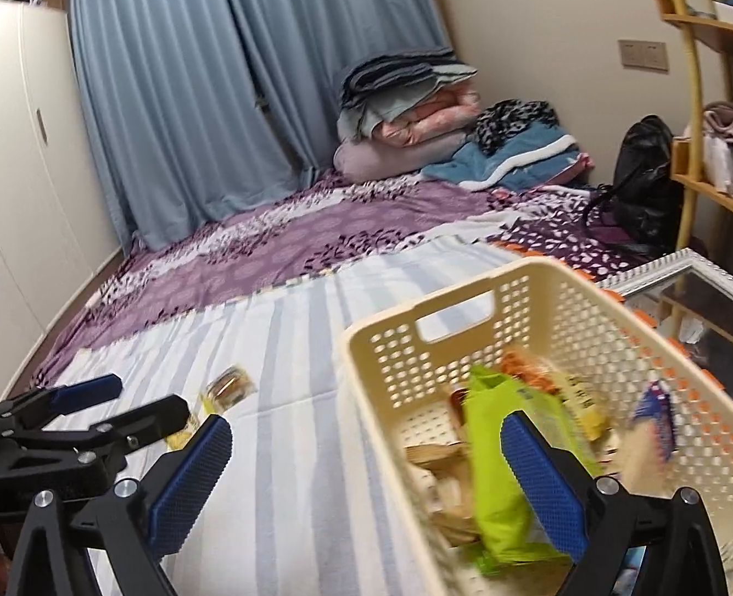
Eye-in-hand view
<question>Compute the norm of the vector from point 139,477 to point 606,113. Report lengths in cm.</question>
<answer>136.7 cm</answer>
<question>Between point 80,285 and point 389,272, which is nearer the lens?</question>
<answer>point 389,272</answer>
<question>Could you tell me how far apart point 389,272 and point 80,285 really are, in cm?</question>
<answer>129.7 cm</answer>
<question>Distance of point 264,365 from the lens, in cm?</question>
<answer>41.0 cm</answer>
<question>camera to point 379,335 distance pls
Report lengths in cm.</question>
<answer>25.1 cm</answer>
<question>Which has more distance from the camera: point 578,356 or point 606,113?</question>
<answer>point 606,113</answer>
